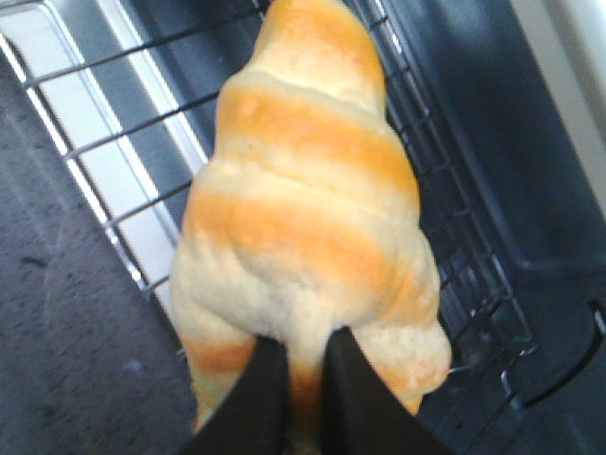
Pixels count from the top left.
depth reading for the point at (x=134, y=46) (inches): 8.5
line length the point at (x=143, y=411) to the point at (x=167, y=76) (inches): 5.6
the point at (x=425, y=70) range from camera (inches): 12.9
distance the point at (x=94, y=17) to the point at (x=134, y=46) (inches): 0.7
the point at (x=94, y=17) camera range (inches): 8.2
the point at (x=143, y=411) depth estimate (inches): 9.0
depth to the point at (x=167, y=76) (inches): 8.8
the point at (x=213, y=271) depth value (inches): 4.4
